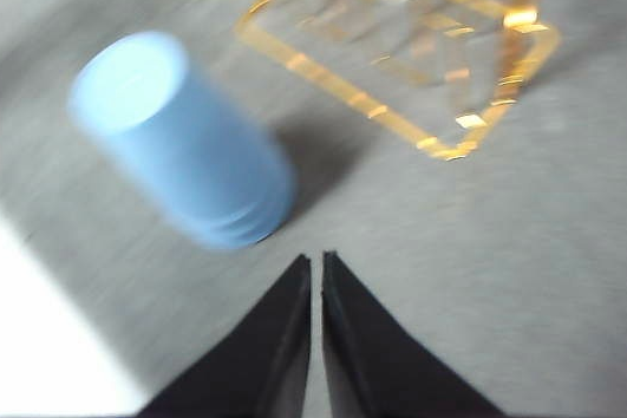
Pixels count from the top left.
How far away does the blue ribbed cup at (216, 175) sit from the point where this was shot?
A. 302mm
B. 165mm
Answer: A
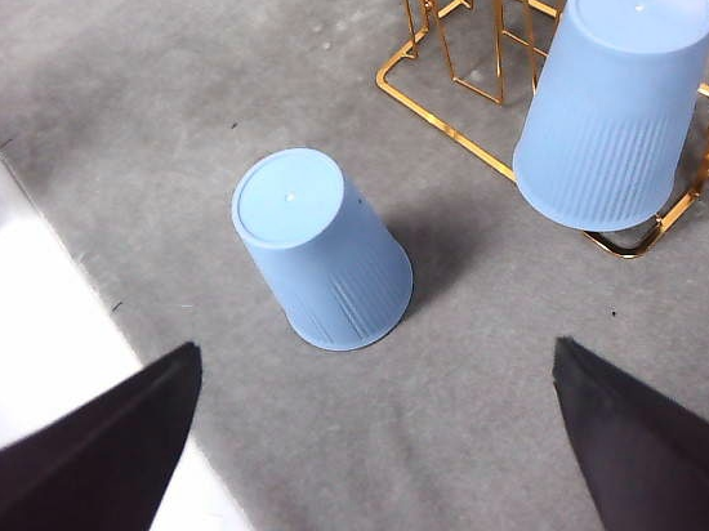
How far away does the blue ribbed cup at (612, 108) sit from the point where this was shot?
A. 546mm
B. 349mm
C. 223mm
D. 143mm
Answer: C
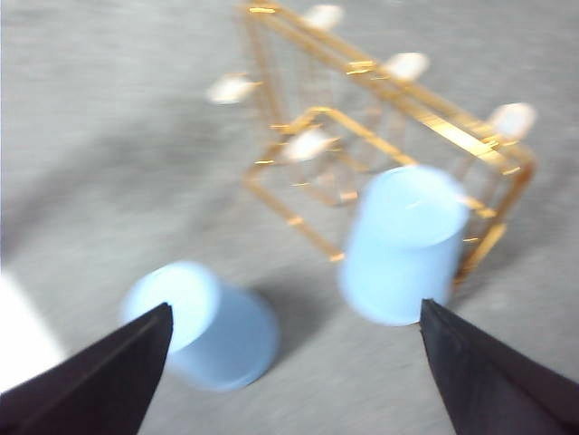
How far away does the white-tipped prong at (511, 120) sit from the point where this was shot?
A. 149mm
B. 89mm
C. 251mm
D. 422mm
Answer: C
